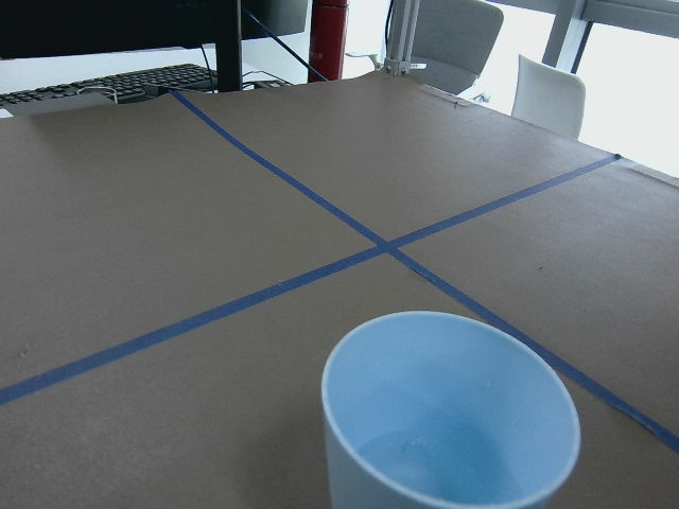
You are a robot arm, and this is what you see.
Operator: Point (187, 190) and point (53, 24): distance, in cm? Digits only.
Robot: 36.4
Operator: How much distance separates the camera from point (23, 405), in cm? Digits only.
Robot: 22.8
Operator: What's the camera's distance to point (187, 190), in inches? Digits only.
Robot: 16.7
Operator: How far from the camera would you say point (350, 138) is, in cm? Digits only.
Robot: 57.2
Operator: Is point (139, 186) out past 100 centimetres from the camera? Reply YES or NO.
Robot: NO
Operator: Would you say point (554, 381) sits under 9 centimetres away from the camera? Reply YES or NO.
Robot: NO
